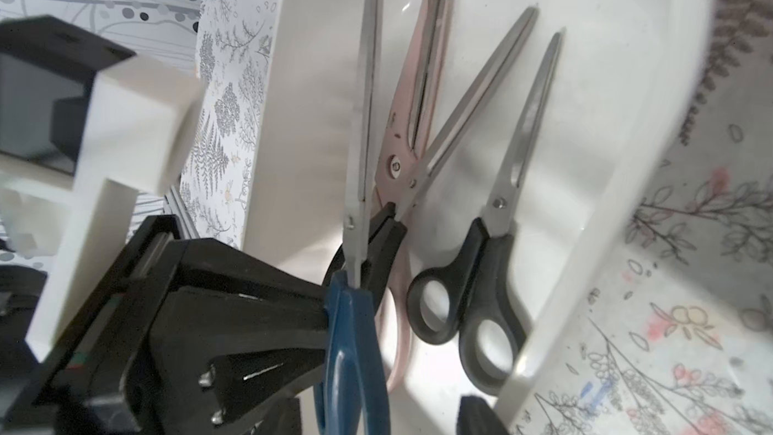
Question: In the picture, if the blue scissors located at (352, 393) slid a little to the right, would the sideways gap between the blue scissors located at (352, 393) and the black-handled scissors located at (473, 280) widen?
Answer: no

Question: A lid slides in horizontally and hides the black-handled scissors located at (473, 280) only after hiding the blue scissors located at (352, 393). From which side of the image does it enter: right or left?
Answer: left

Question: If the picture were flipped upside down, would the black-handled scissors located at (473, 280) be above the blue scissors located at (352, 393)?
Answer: no

